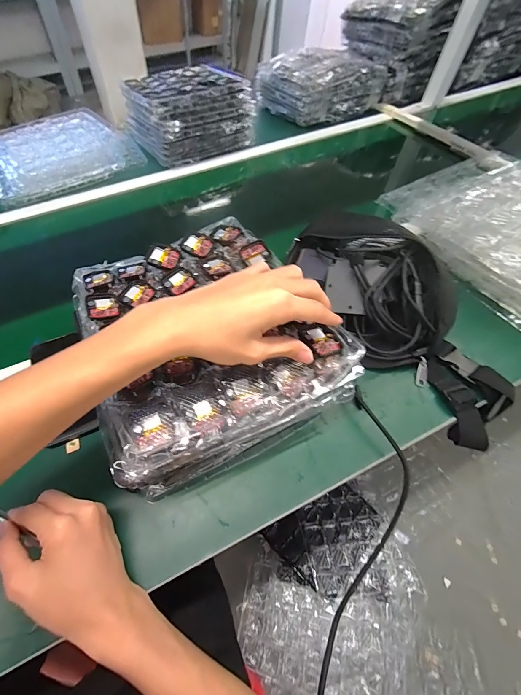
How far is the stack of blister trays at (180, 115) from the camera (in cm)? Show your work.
Opposite edges: (126, 115), (256, 115)
Actual span ≈ 35.2 cm
Span in pixels = 256 − 126 = 130 px
Focal length ≈ 310 px
Distance from the camera = focal length × actual span ÷ span in pixels = 310 × 35.2 ÷ 130 = 83.9 cm
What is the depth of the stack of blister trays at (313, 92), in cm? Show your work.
Opposite edges: (255, 87), (384, 87)
Actual span ≈ 39.2 cm
Span in pixels = 384 − 255 = 129 px
Distance from the camera = focal length × actual span ÷ span in pixels = 310 × 39.2 ÷ 129 = 94.2 cm
